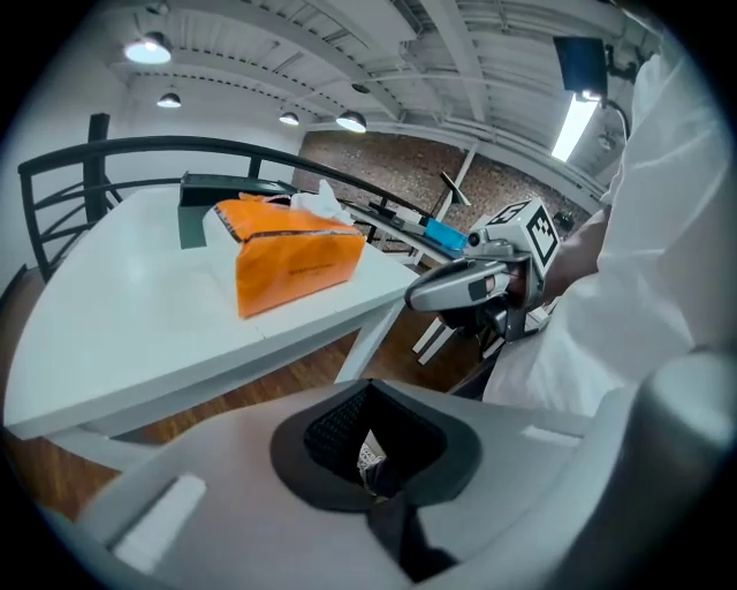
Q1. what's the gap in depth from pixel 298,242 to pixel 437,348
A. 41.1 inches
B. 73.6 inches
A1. A

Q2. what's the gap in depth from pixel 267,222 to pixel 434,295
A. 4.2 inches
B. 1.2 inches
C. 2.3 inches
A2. B

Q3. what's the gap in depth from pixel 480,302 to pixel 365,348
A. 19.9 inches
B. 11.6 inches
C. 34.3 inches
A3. B

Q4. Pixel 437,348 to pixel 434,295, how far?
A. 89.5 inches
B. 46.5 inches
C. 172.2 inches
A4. B

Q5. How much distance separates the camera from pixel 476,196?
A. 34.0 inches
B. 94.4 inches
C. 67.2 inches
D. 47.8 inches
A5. B

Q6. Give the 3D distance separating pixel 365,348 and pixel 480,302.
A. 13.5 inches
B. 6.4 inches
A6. A

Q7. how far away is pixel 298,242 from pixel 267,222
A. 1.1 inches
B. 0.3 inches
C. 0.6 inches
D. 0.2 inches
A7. A

